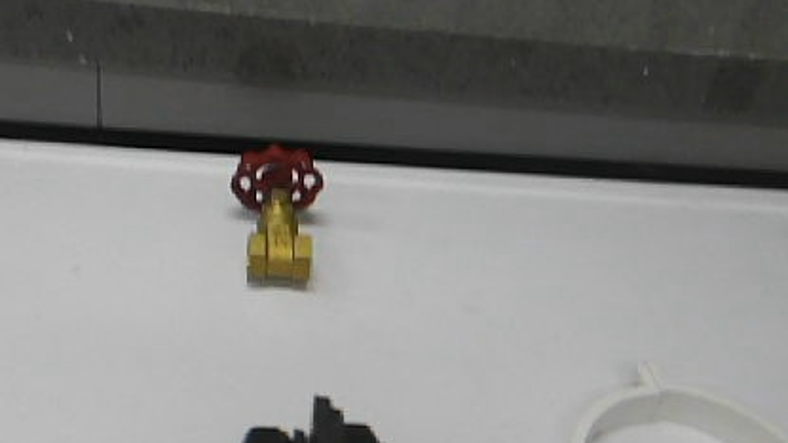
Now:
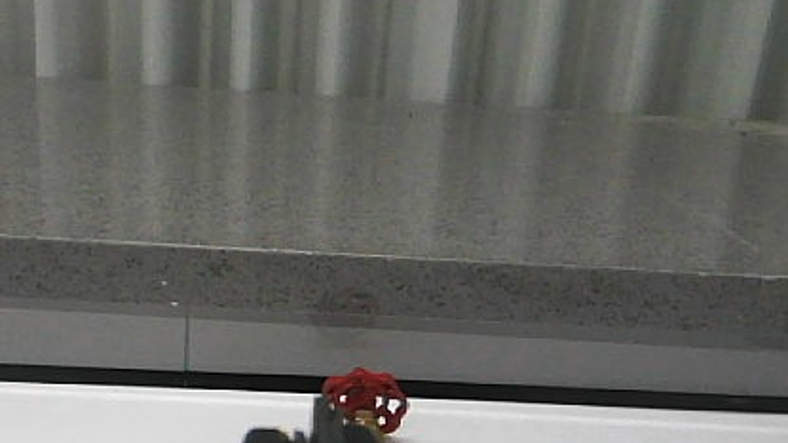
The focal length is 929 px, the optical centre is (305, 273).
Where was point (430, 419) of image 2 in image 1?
[342, 190]
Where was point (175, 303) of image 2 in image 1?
[82, 58]
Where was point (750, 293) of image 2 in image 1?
[677, 70]
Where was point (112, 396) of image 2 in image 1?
[20, 152]
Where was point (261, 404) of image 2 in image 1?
[174, 168]
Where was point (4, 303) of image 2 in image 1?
out of view
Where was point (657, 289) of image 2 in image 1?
[585, 64]
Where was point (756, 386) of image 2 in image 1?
[665, 156]
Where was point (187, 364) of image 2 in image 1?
[97, 118]
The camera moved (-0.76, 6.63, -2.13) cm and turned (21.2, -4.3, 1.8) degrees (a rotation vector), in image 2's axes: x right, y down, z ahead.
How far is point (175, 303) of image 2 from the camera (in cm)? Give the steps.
Match in image 1: (82, 58)
Lens distortion: small
Corrected for the turn = (82, 58) rotated by (-21.2, 4.3, -1.8) degrees = (157, 413)
Parallax in y = 413 - 303 = 110 px
Pixels from centre = 413 - 273 = 140 px
Depth = (focal length * move down - pixels from centre * move ahead) / parallax = (929 * 6.63 - 140 * (-2.13)) / 110 = (6159.27 - (-298.2)) / 110 = 6457.47 / 110 = 58.7 cm
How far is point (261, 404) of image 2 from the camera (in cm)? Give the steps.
Match in image 1: (174, 168)
Lens distortion: small
Corrected for the turn = (174, 168) rotated by (-21.2, 4.3, -1.8) degrees = (245, 520)
Parallax in y = 520 - 404 = 116 px
Pixels from centre = 520 - 273 = 247 px
Depth = (focal length * move down - pixels from centre * move ahead) / parallax = (929 * 6.63 - 247 * (-2.13)) / 116 = (6159.27 - (-526.11)) / 116 = 6685.38 / 116 = 57.6 cm
